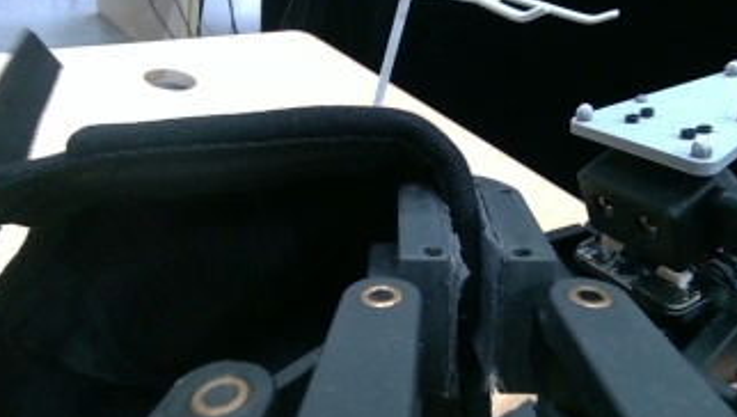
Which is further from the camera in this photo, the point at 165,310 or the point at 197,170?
the point at 165,310

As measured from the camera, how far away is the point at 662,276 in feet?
0.56

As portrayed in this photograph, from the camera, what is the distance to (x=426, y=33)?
119.2cm

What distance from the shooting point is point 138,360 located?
153 millimetres

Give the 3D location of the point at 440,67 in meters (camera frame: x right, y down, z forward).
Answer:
(0.177, -0.342, 1.186)

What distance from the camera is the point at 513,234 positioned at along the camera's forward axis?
8.4 cm

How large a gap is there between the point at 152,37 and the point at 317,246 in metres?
1.82

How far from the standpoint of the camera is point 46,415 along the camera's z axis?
0.460ft

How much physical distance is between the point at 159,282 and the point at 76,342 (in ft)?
0.09

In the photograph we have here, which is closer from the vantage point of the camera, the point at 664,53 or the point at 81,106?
the point at 81,106

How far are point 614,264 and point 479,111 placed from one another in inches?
40.16

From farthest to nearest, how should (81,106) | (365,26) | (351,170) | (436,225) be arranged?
(365,26), (81,106), (351,170), (436,225)

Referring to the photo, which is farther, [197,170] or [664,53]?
[664,53]

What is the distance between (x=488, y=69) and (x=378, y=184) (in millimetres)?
1067

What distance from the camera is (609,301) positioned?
6.6 centimetres

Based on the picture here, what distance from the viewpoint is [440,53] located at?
117.5 centimetres

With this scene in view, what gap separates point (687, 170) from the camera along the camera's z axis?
0.16m

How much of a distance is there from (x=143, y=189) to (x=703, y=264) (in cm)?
17.6

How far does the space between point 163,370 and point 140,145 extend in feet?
0.29

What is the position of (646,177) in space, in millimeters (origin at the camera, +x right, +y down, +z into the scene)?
(100, -11, 172)

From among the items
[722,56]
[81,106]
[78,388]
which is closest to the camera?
[78,388]

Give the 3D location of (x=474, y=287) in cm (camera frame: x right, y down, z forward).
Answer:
(1.9, 1.4, 8.8)

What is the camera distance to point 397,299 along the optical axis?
0.07 metres
